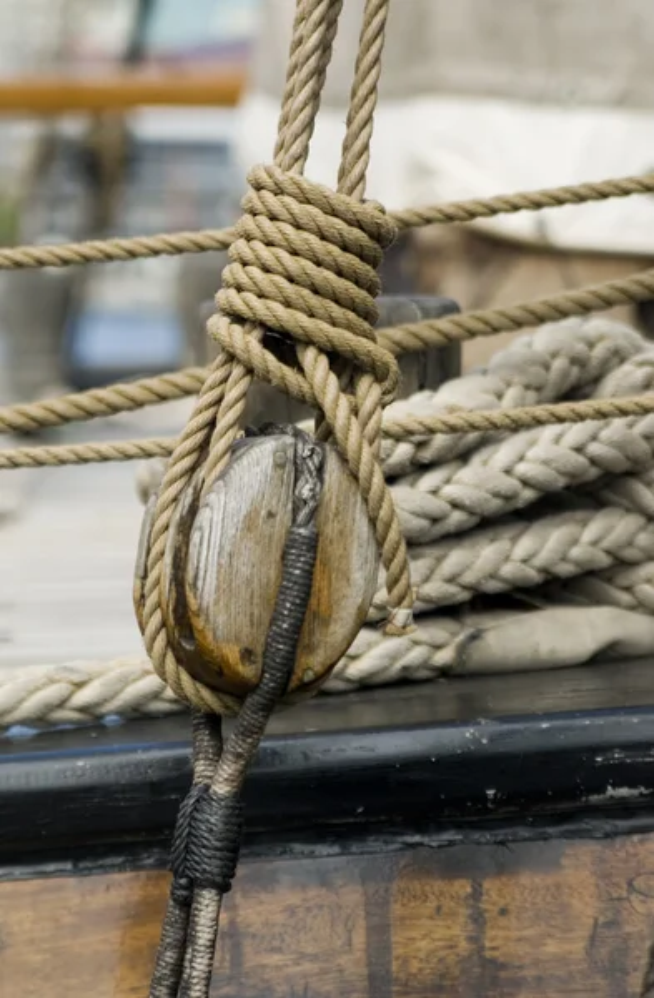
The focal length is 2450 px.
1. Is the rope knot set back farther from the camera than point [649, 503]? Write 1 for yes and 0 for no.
0
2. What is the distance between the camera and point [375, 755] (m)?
1.69 meters
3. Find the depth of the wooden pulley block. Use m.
1.50 meters
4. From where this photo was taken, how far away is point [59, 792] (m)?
1.68 meters
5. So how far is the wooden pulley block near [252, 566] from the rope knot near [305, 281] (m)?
0.18 meters
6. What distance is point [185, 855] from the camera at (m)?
1.53 meters
